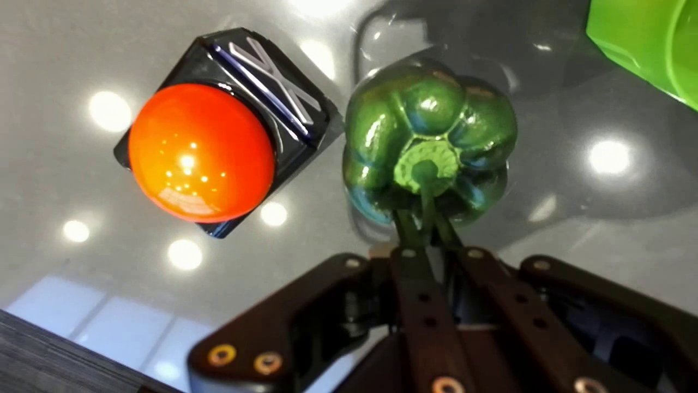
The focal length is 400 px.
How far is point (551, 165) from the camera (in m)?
0.320
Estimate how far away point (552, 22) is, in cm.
27.3
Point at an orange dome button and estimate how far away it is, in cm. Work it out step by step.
Position in the image: (199, 145)
Edges: (166, 211), (237, 100)
Span in the image = sqrt((237 - 166)^2 + (211 - 100)^2) = 132 px
True span ≈ 8.1 cm
Distance from the camera = focal length * true span / span in the image = 400 * 8.1 / 132 = 24.5 cm
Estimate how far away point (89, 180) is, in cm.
37.3
